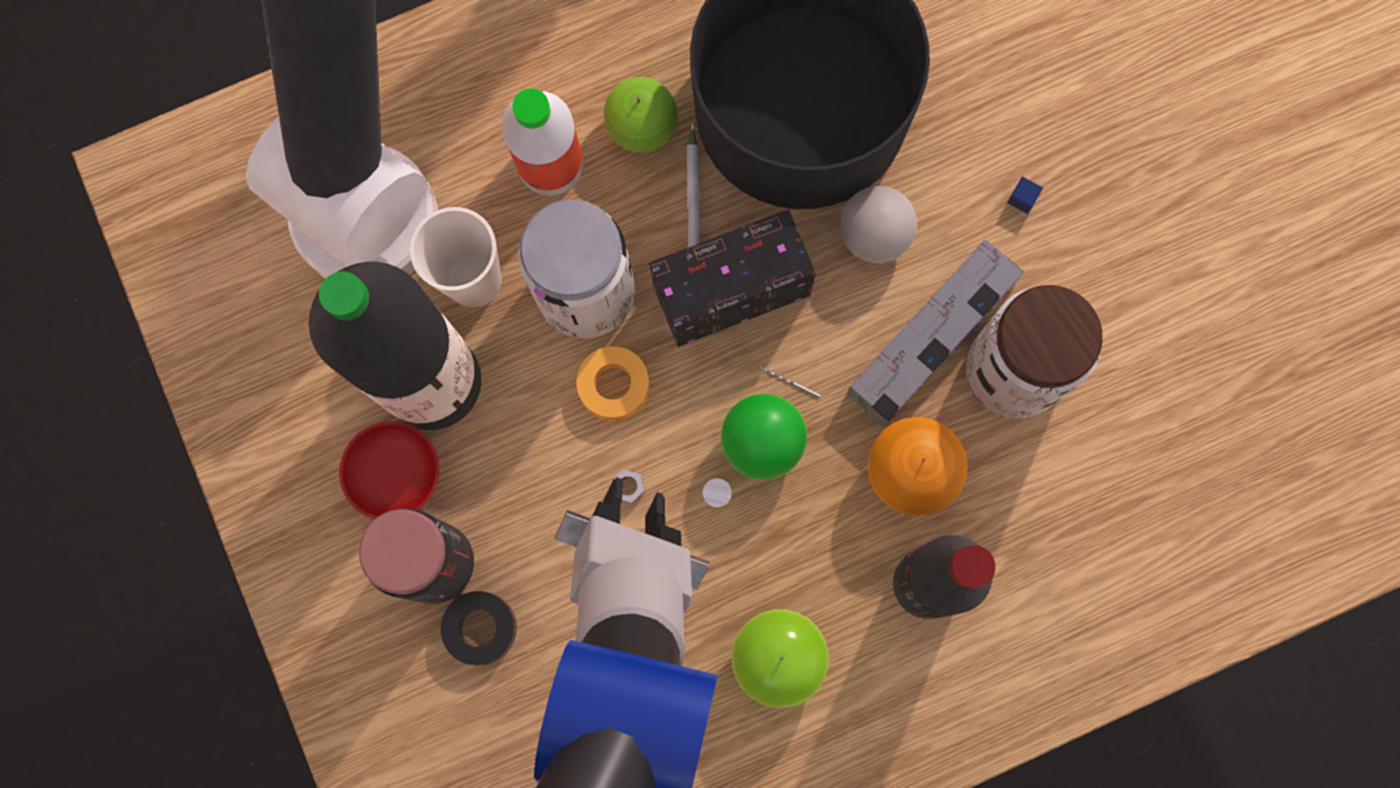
Distance of the ball seen at x=878, y=224 from the lens? 4.1 feet
How far is the nut seen at x=639, y=488 from me, looking through this camera? 4.1 feet
what is distance of the pot seen at x=806, y=93 to the camera 4.3 feet
How far off is the point at x=897, y=153 from whoever took this picture? 4.3 feet
Work out how far the pot seen at x=806, y=93 is from the ball seen at x=878, y=224. 0.5 feet
Say the depth of the jar seen at x=1034, y=351. 3.7 feet
